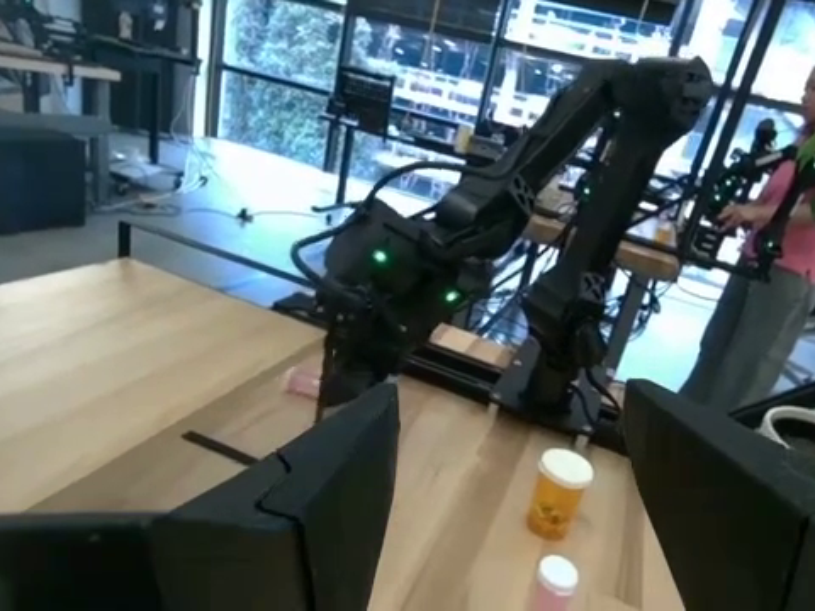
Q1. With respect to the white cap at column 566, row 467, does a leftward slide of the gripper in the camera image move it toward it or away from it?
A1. Away from it

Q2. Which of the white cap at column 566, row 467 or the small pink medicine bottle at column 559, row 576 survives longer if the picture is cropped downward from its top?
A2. The small pink medicine bottle

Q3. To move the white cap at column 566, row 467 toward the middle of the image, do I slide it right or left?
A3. Left

